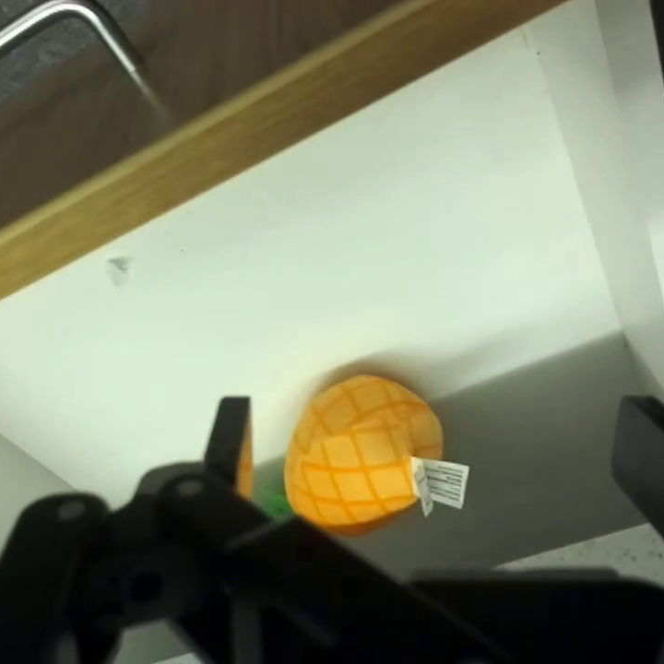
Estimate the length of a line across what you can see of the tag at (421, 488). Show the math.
True span ≈ 3.0 cm
Edges: (415, 457), (427, 514)
Span in pixels = sqrt((427 - 415)^2 + (514 - 457)^2) = 58 px
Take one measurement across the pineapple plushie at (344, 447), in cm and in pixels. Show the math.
True span ≈ 7.2 cm
Edges: (299, 422), (412, 485)
Span in pixels = sqrt((412 - 299)^2 + (485 - 422)^2) = 129 px
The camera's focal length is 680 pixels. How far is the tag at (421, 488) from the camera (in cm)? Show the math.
Distance from the camera = focal length * true span / span in pixels = 680 * 3.0 / 58 = 35.2 cm
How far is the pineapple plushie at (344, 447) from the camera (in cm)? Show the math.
Distance from the camera = focal length * true span / span in pixels = 680 * 7.2 / 129 = 38.0 cm
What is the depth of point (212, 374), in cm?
39.6
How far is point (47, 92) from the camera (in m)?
0.269
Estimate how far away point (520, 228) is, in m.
0.339
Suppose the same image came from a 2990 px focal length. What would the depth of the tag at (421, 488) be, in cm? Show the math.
Distance from the camera = focal length * true span / span in pixels = 2990 * 3.0 / 58 = 154.7 cm
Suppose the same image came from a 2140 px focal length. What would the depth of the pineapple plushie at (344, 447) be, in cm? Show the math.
Distance from the camera = focal length * true span / span in pixels = 2140 * 7.2 / 129 = 119.4 cm
